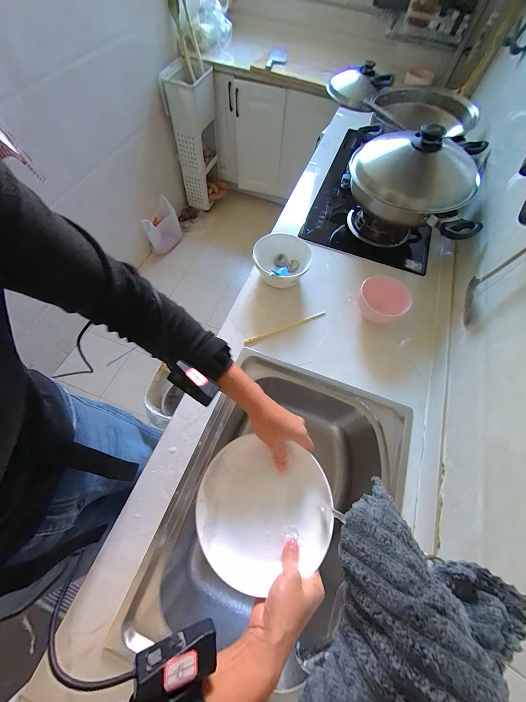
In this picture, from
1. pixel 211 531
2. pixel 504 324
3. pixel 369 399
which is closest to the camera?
pixel 211 531

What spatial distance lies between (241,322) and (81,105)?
4.075 ft

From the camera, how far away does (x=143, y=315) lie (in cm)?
34.8

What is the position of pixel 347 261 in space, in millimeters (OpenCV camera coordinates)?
(263, -278, 787)

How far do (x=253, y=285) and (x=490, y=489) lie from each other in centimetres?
63.4

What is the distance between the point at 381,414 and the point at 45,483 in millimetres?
606

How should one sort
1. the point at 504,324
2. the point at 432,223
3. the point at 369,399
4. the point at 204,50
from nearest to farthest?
the point at 504,324 < the point at 369,399 < the point at 432,223 < the point at 204,50

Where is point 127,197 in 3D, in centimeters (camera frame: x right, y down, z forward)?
(-70.7, -80.0, 132.6)

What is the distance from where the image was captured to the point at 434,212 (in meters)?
0.642

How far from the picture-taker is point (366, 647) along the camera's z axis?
0.607 ft

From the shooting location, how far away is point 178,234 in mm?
1643

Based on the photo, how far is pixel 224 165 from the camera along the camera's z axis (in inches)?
68.10

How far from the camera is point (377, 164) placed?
0.740 m

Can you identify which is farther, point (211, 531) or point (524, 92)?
point (524, 92)

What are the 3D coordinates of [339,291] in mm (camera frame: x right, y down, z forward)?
(218, -170, 725)

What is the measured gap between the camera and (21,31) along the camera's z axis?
843 mm

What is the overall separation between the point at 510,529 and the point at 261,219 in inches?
75.38

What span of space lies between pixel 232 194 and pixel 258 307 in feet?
5.016

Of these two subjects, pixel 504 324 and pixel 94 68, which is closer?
pixel 504 324

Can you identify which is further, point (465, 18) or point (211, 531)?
point (465, 18)

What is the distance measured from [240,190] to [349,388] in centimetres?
177.8

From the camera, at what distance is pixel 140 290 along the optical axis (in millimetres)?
331

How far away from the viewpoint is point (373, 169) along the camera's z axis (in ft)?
2.471
